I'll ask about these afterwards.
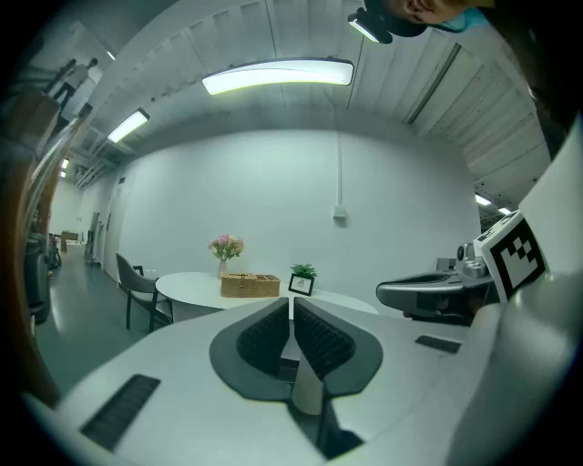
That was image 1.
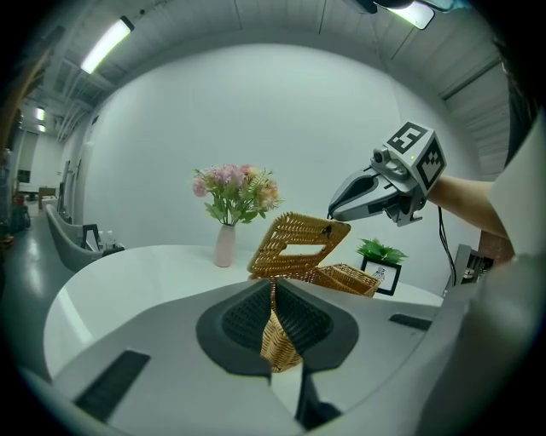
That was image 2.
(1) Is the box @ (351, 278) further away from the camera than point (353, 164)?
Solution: no
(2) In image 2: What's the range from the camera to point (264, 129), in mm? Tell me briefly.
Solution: I'd say 564 mm.
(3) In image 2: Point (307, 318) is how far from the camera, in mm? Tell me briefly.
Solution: Point (307, 318) sits about 64 mm away.
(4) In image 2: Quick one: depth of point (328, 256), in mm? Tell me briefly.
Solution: Looks like 577 mm.
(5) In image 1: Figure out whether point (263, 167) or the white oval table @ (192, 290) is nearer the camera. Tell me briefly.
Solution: The white oval table @ (192, 290) is the nearer one.
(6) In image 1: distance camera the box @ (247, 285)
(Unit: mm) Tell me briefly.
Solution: The depth is 675 mm.
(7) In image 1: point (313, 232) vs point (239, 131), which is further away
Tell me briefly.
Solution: Point (239, 131) is farther.
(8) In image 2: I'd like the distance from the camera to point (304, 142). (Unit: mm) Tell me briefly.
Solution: It's roughly 558 mm from the lens.
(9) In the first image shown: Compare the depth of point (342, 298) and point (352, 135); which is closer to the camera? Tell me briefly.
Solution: Point (342, 298).
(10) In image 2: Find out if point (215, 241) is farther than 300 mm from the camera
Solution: yes
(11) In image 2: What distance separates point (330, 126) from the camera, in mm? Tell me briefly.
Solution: Roughly 550 mm.
